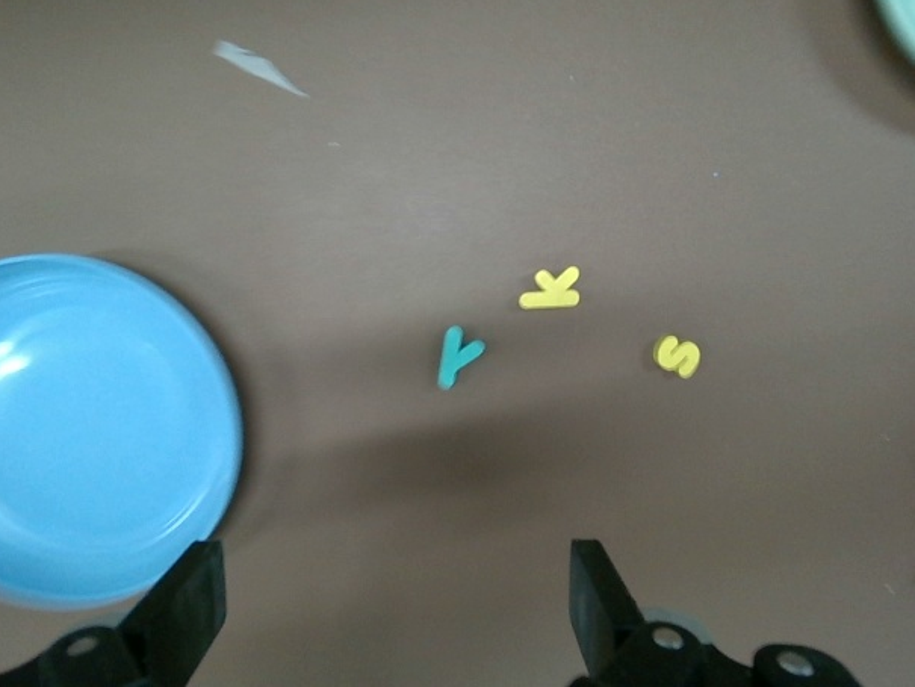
Would lining up on the blue plate near column 96, row 433 mean heading right? no
How far away does the blue plate near column 96, row 433 sit from the point where this was shot in millimetres? 337
